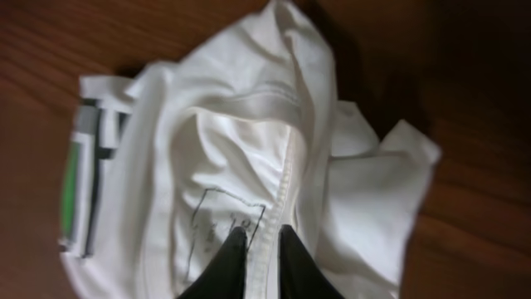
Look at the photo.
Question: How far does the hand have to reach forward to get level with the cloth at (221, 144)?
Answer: About 8 centimeters.

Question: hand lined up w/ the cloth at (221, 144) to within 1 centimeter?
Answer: No.

